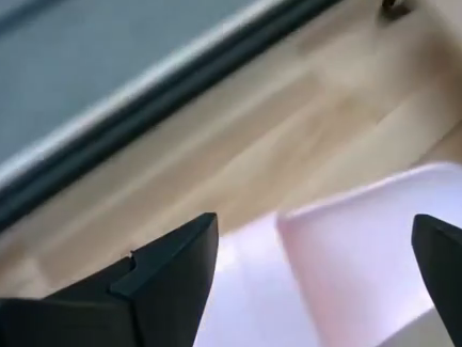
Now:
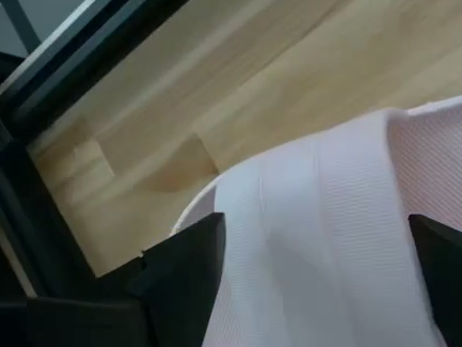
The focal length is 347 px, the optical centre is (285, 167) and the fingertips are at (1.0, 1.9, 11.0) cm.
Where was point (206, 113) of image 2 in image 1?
[142, 228]
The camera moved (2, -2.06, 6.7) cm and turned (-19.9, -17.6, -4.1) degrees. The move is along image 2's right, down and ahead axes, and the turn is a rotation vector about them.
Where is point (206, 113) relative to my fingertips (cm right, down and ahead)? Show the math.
Match in image 1: (142, 228)
Lens distortion: small
With the camera's turn undone = (142, 228) rotated by (19.9, 17.6, 4.1) degrees = (257, 99)
Shift in x = 257 - 206 = 51 px
Pixels from centre = 257 - 285 = -28 px
Depth = (focal length · move right - pixels from centre · move ahead) / shift = (347 · 2 - (-28) · 6.7) / 51 = (694 - (-187.6)) / 51 = 881.6 / 51 = 17.3 cm
Right of the camera = (x - centre x) · depth / focal length = (206 - 285) · 17.3 / 347 = -3.9 cm
Down from the camera = (y - centre y) · depth / focal length = (113 - 167) · 17.3 / 347 = -2.7 cm
From the fingertips = (right, down, depth) - fingertips = (-3.9, -2.7, 17.3) - (1.0, 1.9, 11.0) = (-4.9, -4.6, 6.3) cm
Is that point where the fingertips would close? no
